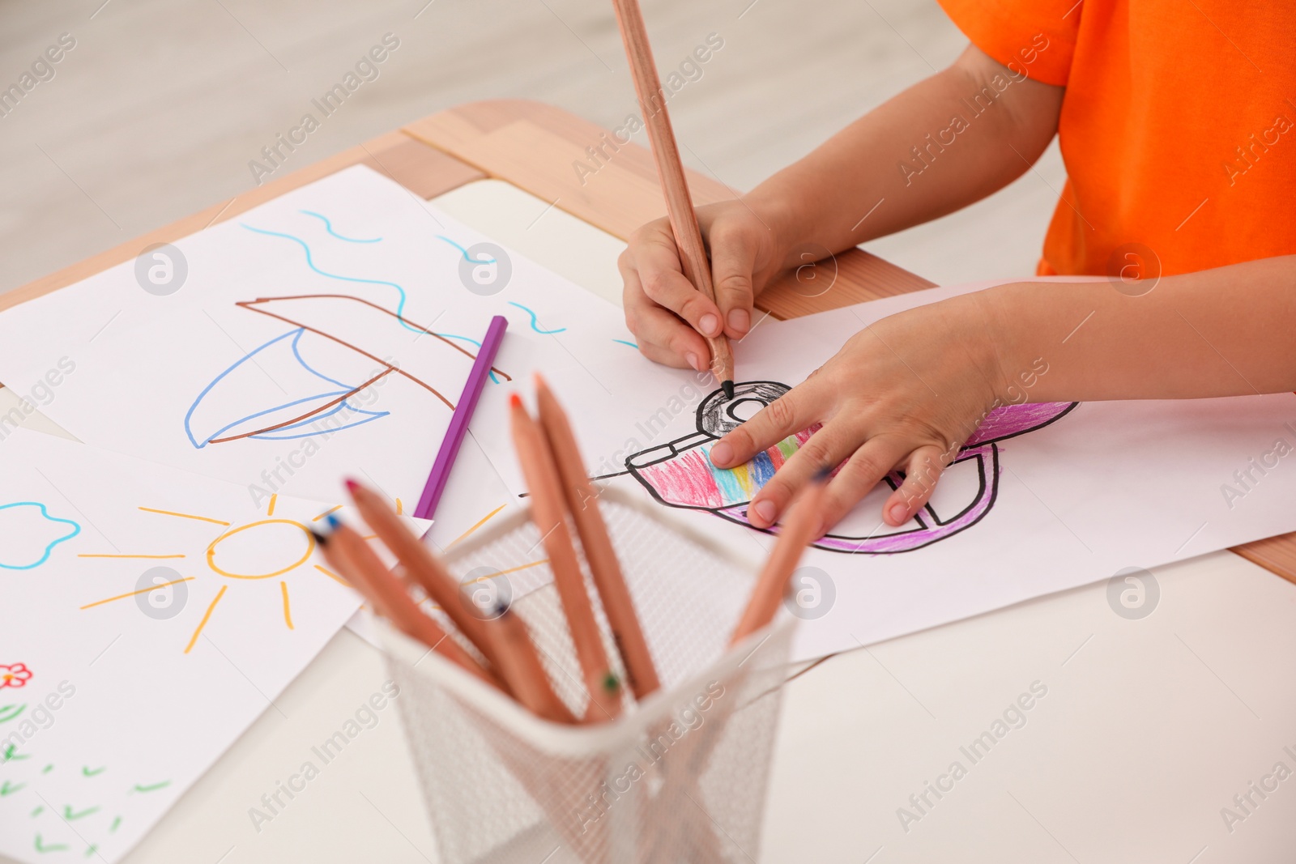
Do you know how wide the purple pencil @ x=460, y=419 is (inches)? About 0.3 in.
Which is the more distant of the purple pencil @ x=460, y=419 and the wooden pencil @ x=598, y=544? The purple pencil is farther.
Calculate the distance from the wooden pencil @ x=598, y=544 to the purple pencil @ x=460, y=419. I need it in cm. About 23.2 cm, straight-line.
